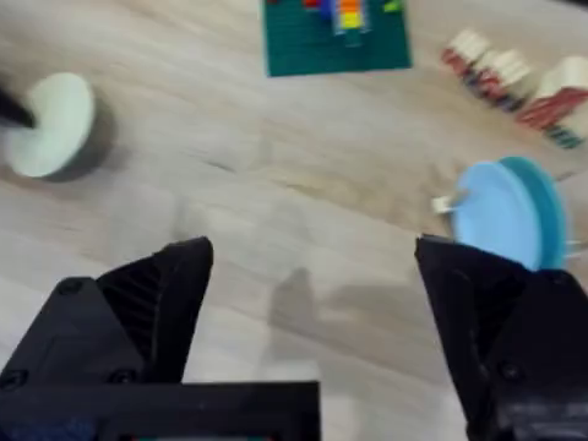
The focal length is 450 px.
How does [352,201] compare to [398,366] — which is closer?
[398,366]

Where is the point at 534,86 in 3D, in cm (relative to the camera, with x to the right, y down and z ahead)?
(24.4, -13.6, 44.3)

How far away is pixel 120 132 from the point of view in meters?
0.48

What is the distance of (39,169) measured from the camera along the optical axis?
456 millimetres

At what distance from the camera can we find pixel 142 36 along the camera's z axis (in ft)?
1.65

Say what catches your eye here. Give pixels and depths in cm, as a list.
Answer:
- darker teal plate [546, 210]: 34.2 cm
- rack [442, 205]: 43.8 cm

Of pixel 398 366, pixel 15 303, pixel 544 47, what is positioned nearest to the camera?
pixel 398 366

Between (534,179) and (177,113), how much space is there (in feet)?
1.17

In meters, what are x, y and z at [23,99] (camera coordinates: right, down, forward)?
(-0.291, -0.130, 0.492)

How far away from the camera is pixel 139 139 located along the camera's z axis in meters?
0.48

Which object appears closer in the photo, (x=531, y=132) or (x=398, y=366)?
(x=398, y=366)

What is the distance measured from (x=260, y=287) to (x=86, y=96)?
0.26m

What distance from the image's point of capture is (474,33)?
18.07 inches

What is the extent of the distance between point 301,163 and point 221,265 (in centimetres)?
13.4

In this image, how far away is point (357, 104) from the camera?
48.1 cm

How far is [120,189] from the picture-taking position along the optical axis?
1.549 ft

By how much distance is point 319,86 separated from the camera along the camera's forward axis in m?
0.49

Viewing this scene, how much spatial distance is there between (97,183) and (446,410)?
41.5 cm
